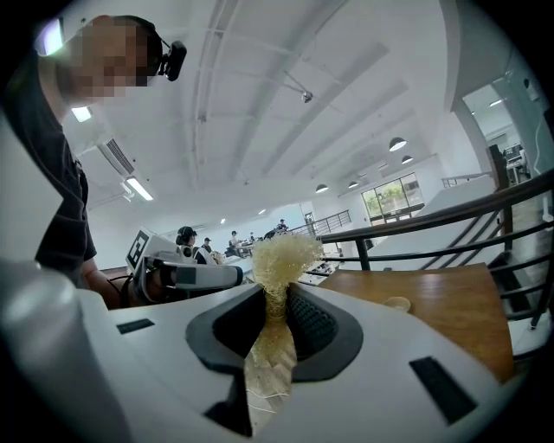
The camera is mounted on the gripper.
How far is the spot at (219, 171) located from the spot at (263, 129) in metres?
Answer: 2.01
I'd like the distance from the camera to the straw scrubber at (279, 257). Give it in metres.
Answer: 0.09
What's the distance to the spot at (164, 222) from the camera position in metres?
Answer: 3.91
